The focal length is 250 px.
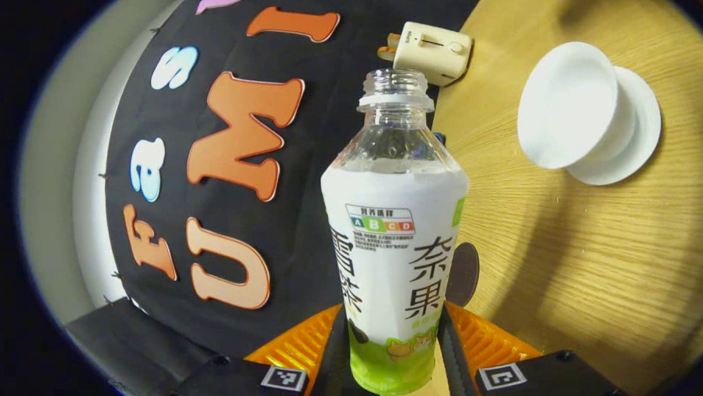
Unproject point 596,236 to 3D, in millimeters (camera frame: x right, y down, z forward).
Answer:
(143, 26, 91)

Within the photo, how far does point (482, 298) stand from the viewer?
206mm

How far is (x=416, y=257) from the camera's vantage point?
8.1cm

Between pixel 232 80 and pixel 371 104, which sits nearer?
pixel 371 104

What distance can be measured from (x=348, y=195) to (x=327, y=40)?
0.740 meters

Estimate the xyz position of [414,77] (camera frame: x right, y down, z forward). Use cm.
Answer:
(2.3, -5.4, 8.5)

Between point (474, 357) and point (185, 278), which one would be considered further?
point (185, 278)

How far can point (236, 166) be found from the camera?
619 mm

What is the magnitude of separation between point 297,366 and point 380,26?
0.805m

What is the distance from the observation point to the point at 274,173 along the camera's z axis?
0.627 m

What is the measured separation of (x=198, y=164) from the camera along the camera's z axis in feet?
2.022

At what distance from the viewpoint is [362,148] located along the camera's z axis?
0.087 metres

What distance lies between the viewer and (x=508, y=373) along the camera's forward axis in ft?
0.164

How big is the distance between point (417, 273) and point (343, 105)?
62.5cm

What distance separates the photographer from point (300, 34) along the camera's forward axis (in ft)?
1.933

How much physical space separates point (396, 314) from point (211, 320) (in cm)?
86.8

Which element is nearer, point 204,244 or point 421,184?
point 421,184

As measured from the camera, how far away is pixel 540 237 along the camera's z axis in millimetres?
148

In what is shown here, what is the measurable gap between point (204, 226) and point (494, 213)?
0.713m

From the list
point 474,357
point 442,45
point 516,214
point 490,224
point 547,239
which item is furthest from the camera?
point 442,45

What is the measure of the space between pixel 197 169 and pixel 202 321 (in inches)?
22.87

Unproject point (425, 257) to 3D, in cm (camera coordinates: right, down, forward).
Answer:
(2.6, 2.4, 8.2)

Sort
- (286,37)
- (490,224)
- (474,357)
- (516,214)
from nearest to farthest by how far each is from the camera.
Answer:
(474,357) → (516,214) → (490,224) → (286,37)
